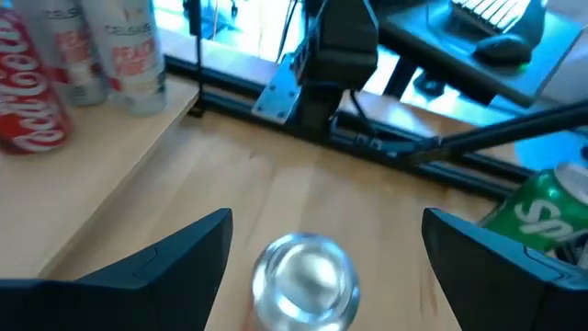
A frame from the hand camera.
Starting from the middle of the photo, should the arm slide right or left to avoid the red Coca-Cola can located at [35, 127]? Right
If you packed items into a bag while scanning the picture left to right, would the white can located at [121, 19] go in after the green can located at [539, 217]? No
To pass between the green can located at [539, 217] and the white can located at [121, 19] without going around either, which side of the green can located at [539, 217] should the fingers skim past, left or right? Left
